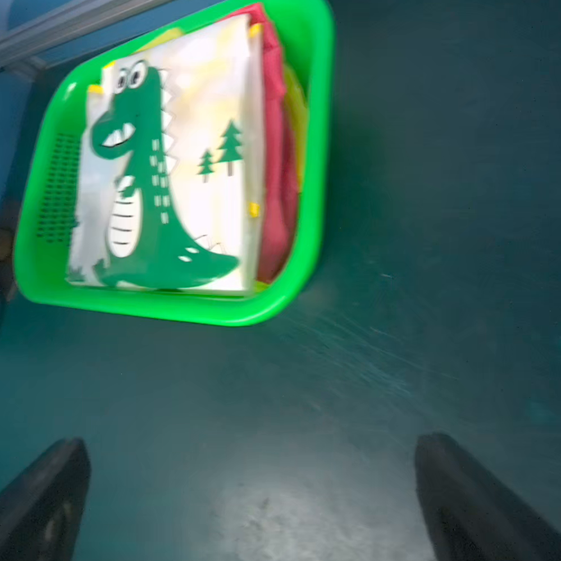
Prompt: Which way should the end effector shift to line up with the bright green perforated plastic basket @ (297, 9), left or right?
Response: right

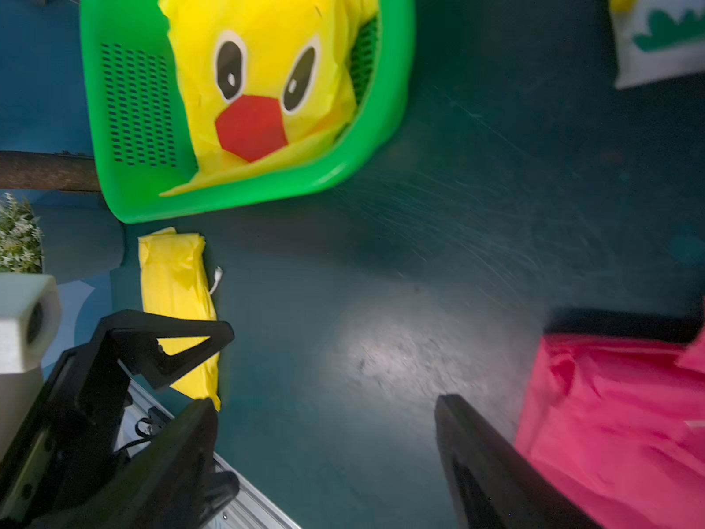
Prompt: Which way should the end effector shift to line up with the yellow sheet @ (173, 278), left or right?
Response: left

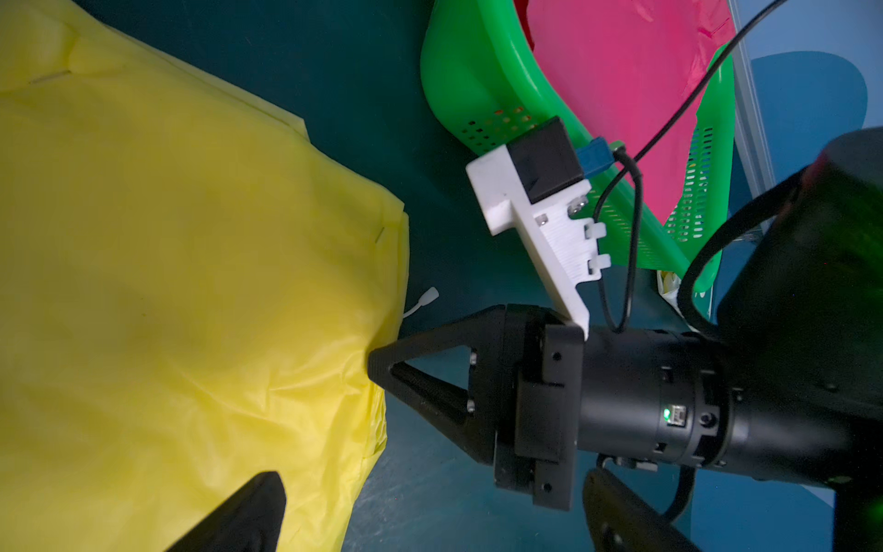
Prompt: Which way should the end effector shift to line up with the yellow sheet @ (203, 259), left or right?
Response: left

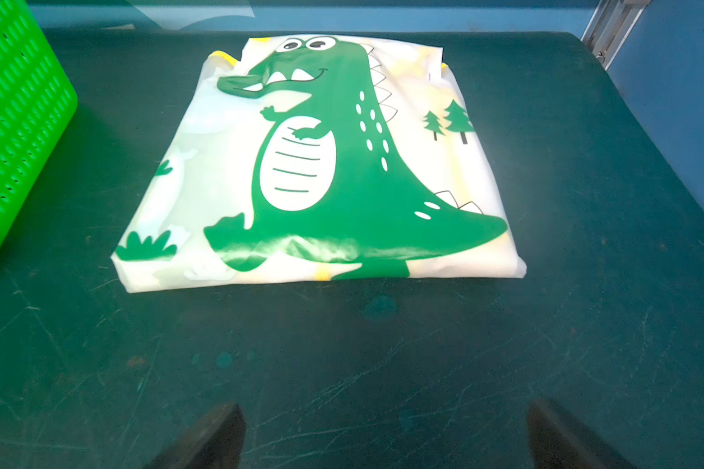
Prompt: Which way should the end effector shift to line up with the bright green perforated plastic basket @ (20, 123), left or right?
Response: left

